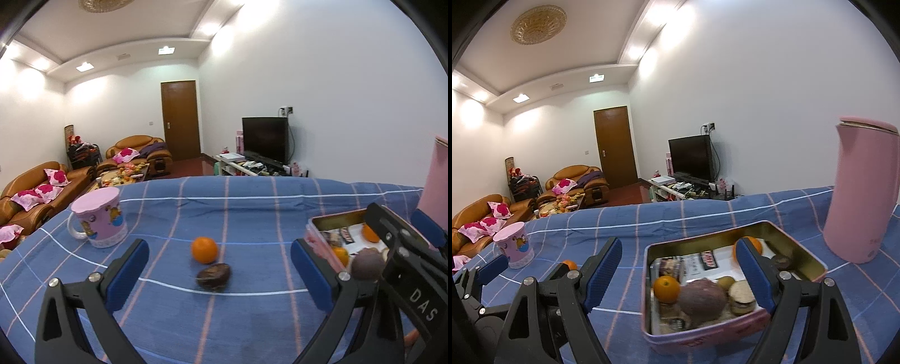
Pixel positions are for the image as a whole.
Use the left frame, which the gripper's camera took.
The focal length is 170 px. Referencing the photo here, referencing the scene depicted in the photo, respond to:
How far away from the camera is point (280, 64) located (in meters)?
1.33

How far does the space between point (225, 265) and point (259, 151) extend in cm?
180.6

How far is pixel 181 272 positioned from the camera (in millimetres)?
204

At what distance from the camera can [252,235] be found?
268 millimetres

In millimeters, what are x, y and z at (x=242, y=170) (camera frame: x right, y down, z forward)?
(247, -224, 1784)

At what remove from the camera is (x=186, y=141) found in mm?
4210

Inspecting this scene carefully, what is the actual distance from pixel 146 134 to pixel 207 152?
158.3cm

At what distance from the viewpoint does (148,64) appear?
3140 mm

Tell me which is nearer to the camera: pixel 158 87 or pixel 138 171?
pixel 138 171

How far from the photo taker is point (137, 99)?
11.038ft

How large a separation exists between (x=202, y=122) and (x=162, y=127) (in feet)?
3.31

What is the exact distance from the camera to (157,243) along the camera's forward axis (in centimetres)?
25.7

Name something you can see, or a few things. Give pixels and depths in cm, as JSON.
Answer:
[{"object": "blue checked cloth", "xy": [252, 212], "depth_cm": 29.5}]

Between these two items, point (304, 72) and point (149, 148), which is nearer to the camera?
point (304, 72)

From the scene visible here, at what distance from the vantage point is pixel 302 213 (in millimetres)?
277

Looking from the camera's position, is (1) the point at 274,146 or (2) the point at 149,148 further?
(2) the point at 149,148

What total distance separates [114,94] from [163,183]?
14.169 ft

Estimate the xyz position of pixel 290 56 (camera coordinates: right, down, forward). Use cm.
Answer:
(69.4, -131.1, 117.4)
